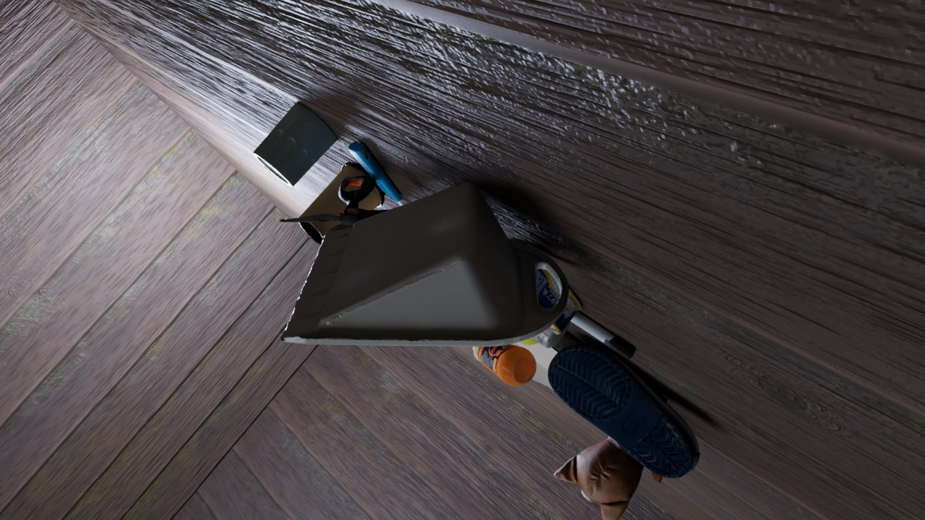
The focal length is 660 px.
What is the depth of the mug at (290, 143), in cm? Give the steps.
Edges: (319, 117), (271, 172)
Actual size across the line of sight ≈ 11.4 cm
Size in pixels = √((319 − 271)² + (172 − 117)²) = 73 px
Distance = focal length × actual size ÷ size in pixels = 660 × 11.4 ÷ 73 = 103.1 cm
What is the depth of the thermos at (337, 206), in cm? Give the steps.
Edges: (302, 227), (366, 173)
Actual size across the line of sight ≈ 13.9 cm
Size in pixels = √((366 − 302)² + (227 − 173)²) = 84 px
Distance = focal length × actual size ÷ size in pixels = 660 × 13.9 ÷ 84 = 109.2 cm
